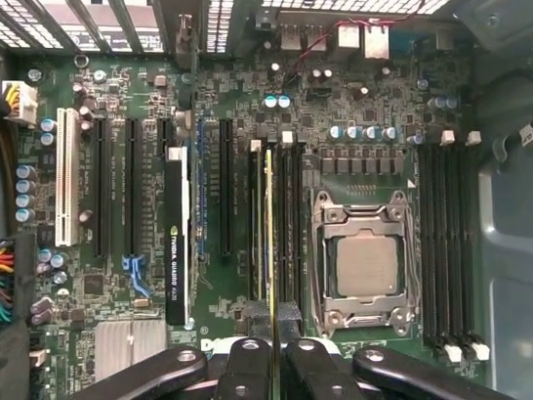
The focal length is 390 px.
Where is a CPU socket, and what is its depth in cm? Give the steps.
Position in the image: (366, 268)
Endpoints: (362, 205), (362, 327)
Apparent span = 327 − 205 = 122 px
Actual span ≈ 8.3 cm
Distance from the camera = focal length × actual span ÷ apparent span = 390 × 8.3 ÷ 122 = 26.5 cm
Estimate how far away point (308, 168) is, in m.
0.27
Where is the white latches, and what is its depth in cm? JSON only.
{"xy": [287, 139], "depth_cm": 25.1}
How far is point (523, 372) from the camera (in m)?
0.25
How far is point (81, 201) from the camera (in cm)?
25.1
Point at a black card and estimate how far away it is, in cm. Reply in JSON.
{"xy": [177, 235], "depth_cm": 19.0}
